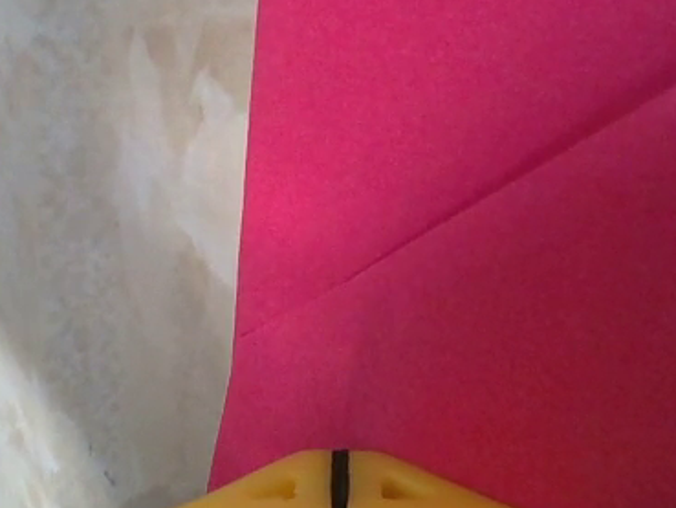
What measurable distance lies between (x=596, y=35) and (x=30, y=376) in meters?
0.184

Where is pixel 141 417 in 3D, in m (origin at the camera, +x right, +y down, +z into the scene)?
(-0.040, 0.033, 0.149)

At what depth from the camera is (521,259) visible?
70mm

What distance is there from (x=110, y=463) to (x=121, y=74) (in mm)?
90

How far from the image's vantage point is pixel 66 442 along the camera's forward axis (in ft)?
0.616

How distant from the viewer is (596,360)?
66 millimetres

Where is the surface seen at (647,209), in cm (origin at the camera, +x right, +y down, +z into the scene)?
(2.6, -0.4, 6.0)

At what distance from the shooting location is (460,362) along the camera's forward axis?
7.8 centimetres

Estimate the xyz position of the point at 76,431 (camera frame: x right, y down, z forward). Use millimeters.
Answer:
(-65, 44, 180)

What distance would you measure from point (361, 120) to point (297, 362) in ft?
0.117

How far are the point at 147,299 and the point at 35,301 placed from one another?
0.210 feet

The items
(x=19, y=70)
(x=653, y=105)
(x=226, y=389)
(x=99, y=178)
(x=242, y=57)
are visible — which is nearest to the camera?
(x=653, y=105)

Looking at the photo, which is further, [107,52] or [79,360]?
[79,360]

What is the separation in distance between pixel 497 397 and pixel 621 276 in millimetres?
20

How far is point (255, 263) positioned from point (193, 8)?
0.040m

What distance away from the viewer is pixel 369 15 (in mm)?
79

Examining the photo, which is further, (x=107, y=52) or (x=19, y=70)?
(x=19, y=70)

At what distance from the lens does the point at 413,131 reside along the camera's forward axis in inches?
3.04

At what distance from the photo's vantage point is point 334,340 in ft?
0.305

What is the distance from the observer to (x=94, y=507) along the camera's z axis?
0.593ft

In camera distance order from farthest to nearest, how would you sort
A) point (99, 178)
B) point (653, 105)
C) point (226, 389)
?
point (99, 178), point (226, 389), point (653, 105)

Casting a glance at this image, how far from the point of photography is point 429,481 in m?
0.081

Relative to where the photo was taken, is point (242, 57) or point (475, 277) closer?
point (475, 277)
